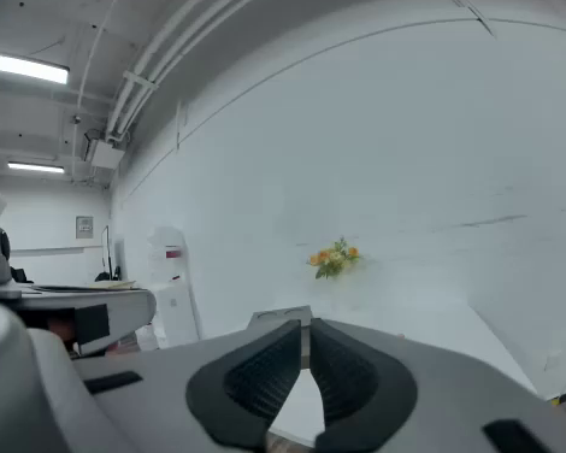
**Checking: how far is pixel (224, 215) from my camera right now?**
1.17 m.

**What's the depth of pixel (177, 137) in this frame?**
1.64 m.

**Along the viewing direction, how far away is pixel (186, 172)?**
1.49 m.

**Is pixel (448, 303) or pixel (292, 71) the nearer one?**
Pixel (448, 303).

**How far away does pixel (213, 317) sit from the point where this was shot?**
1.26 m.

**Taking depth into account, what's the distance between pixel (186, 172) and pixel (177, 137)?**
0.50 m.

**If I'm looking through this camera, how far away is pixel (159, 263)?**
1.31 m.

